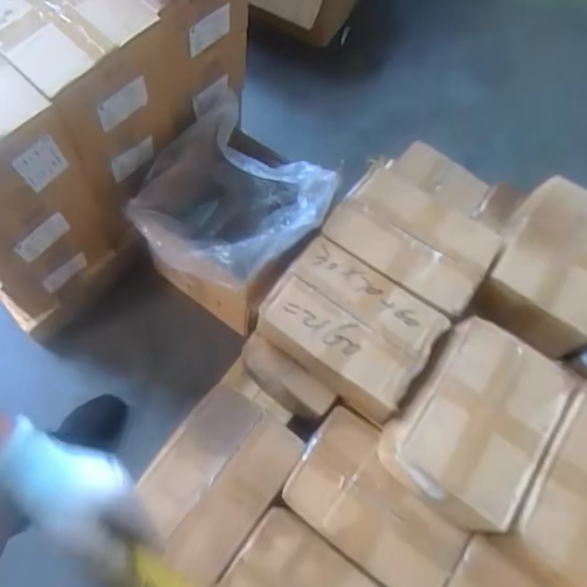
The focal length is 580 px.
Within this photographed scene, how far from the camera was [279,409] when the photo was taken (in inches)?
46.83

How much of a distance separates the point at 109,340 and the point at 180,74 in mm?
616

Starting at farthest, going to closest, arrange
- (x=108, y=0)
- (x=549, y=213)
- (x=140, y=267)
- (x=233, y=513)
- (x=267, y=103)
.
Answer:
(x=267, y=103) > (x=140, y=267) > (x=549, y=213) > (x=233, y=513) > (x=108, y=0)

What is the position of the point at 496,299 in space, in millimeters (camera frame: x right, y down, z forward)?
(358, 5, 1079)

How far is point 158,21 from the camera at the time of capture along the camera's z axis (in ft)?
2.913

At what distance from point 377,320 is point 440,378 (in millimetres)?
134

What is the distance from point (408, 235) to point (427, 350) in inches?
8.32

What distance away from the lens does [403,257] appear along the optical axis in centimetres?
106.1

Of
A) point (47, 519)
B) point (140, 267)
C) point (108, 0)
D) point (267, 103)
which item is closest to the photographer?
point (47, 519)

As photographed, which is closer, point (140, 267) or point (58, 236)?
point (58, 236)

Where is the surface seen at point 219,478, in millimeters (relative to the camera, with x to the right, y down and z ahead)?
(-130, 310, 1038)

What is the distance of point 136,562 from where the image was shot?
1.661 feet

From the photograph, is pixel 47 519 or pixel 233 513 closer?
pixel 47 519

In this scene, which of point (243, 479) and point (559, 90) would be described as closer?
point (243, 479)

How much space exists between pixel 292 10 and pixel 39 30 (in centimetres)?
83.5

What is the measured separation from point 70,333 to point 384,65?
3.853ft

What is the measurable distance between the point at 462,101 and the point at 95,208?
1.163m

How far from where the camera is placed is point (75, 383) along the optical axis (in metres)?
1.245

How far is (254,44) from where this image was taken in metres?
1.600

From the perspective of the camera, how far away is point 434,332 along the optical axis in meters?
1.022

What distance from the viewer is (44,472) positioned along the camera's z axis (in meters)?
0.479

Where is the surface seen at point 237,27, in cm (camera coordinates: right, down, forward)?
(-10.8, -52.2, 108.3)

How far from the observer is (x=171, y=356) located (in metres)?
1.316
